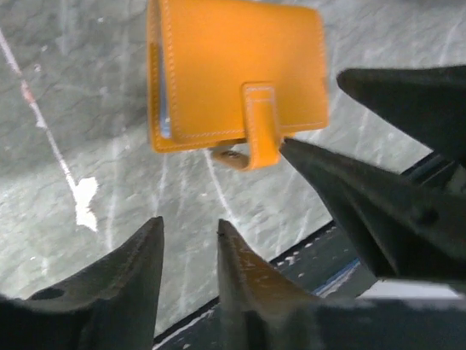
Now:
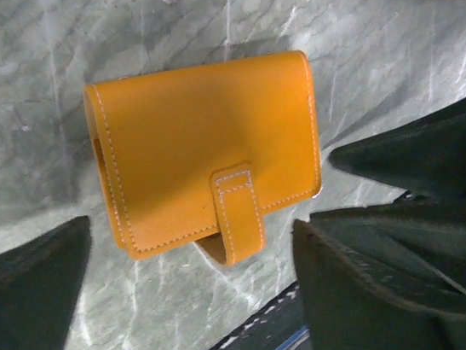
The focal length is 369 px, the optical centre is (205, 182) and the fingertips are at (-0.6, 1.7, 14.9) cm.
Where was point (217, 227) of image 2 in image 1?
[243, 132]
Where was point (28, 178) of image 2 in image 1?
[93, 66]
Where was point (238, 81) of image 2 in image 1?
[269, 18]
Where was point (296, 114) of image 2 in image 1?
[311, 56]
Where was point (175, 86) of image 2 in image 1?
[222, 9]
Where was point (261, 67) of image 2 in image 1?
[286, 12]
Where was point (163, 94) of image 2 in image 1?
[212, 8]
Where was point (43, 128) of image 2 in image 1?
[112, 24]
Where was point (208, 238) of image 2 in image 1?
[231, 151]
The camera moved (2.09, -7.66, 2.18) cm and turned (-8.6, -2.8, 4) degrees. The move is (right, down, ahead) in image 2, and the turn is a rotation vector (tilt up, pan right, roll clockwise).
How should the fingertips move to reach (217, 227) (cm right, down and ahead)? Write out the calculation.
In image 1: (243, 132)
Lens distortion: small
Corrected for the turn = (243, 132) rotated by (8.6, 2.8, -4) degrees = (257, 70)
Shift in y = 70 - 227 = -157 px
Pixels from centre = 70 - 182 = -112 px
Depth = (focal length × move down - pixels from centre × move ahead) / shift = (369 × (-7.66) - (-112) × 2.18) / (-157) = (-2826.54 - (-244.16)) / (-157) = -2582.38 / (-157) = 16.4 cm
Right of the camera = (x - centre x) × depth / focal length = (217 - 205) × 16.4 / 369 = 0.5 cm
Down from the camera = (y - centre y) × depth / focal length = (227 - 182) × 16.4 / 369 = 2.0 cm
Offset = (right, down, depth) - fingertips = (0.5, 2.0, 16.4) - (-0.6, 1.7, 14.9) = (1.1, 0.3, 1.5) cm
Is that point where the fingertips would close? maybe
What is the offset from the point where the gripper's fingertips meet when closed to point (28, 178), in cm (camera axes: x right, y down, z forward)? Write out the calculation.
In image 1: (93, 66)
Lens distortion: small
Corrected for the turn = (93, 66) rotated by (8.6, 2.8, -4) degrees = (96, 12)
Shift in y = 12 - 178 = -166 px
Pixels from centre = 12 - 182 = -170 px
Depth = (focal length × move down - pixels from centre × move ahead) / shift = (369 × (-7.66) - (-170) × 2.18) / (-166) = (-2826.54 - (-370.6)) / (-166) = -2455.94 / (-166) = 14.8 cm
Right of the camera = (x - centre x) × depth / focal length = (28 - 205) × 14.8 / 369 = -7.1 cm
Down from the camera = (y - centre y) × depth / focal length = (178 - 182) × 14.8 / 369 = -0.2 cm
Offset = (right, down, depth) - fingertips = (-7.1, -0.2, 14.8) - (-0.6, 1.7, 14.9) = (-6.5, -1.9, -0.1) cm
Is that point where the fingertips would close? no
